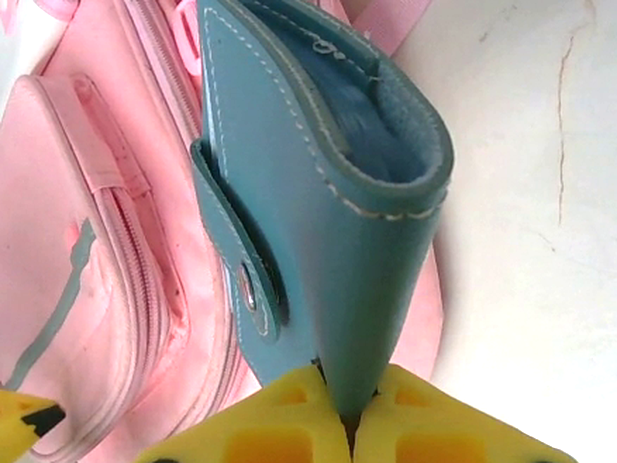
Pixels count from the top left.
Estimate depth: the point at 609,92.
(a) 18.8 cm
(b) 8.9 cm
a
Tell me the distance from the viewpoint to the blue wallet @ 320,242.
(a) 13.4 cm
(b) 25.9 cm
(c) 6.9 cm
c
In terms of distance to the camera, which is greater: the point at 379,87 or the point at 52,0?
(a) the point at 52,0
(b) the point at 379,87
a
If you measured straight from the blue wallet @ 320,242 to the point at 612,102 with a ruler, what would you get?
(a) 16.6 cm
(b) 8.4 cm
a
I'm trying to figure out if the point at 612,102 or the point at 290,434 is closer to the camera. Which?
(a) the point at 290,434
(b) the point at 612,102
a
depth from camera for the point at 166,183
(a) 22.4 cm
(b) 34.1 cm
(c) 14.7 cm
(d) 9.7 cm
a
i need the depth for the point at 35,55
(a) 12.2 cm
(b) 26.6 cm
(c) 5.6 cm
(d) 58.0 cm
b
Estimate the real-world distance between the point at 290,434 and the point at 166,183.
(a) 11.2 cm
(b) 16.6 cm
b
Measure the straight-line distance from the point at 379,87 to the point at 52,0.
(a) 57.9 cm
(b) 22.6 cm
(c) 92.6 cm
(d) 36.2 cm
b
